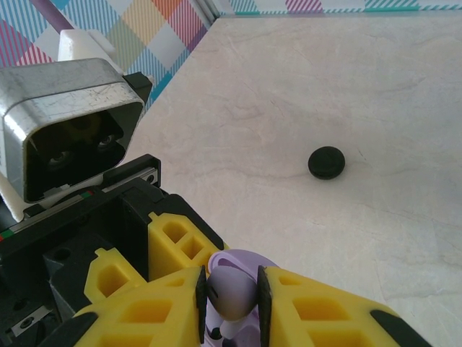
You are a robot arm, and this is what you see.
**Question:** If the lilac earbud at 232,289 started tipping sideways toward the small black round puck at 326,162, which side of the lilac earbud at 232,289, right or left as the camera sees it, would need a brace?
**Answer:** Right.

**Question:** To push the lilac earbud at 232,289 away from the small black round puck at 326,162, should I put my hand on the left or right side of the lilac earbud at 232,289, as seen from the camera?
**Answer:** Right.

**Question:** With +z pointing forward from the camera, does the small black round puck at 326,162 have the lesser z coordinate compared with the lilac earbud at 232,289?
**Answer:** No.

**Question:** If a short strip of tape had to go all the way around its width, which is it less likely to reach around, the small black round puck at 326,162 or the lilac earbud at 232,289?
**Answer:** The small black round puck.

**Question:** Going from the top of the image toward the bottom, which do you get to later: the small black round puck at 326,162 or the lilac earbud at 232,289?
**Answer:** The lilac earbud.

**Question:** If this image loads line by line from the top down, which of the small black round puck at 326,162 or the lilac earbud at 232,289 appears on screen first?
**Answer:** The small black round puck.

